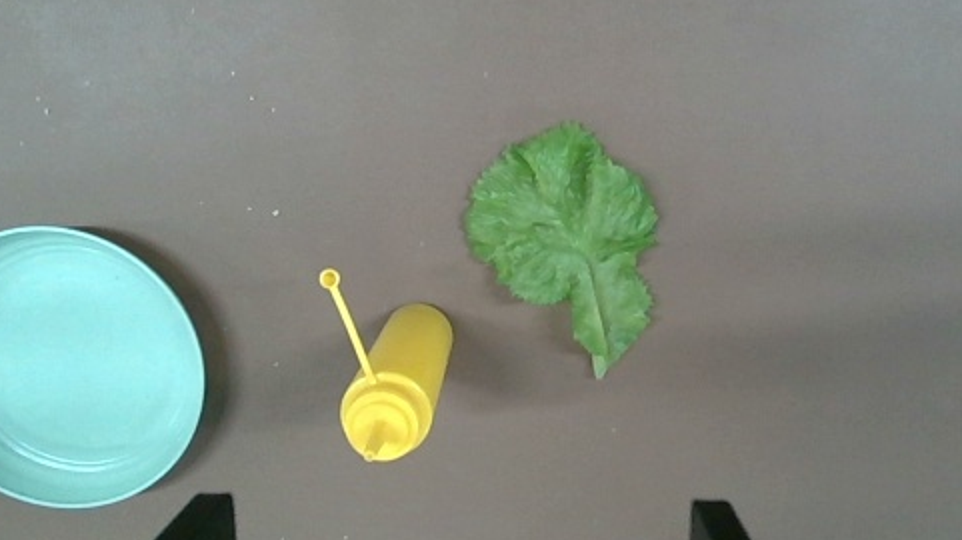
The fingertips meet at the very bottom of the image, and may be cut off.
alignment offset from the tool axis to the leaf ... 4 cm right, then 3 cm up
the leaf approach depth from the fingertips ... 36 cm
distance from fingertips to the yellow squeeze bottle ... 24 cm
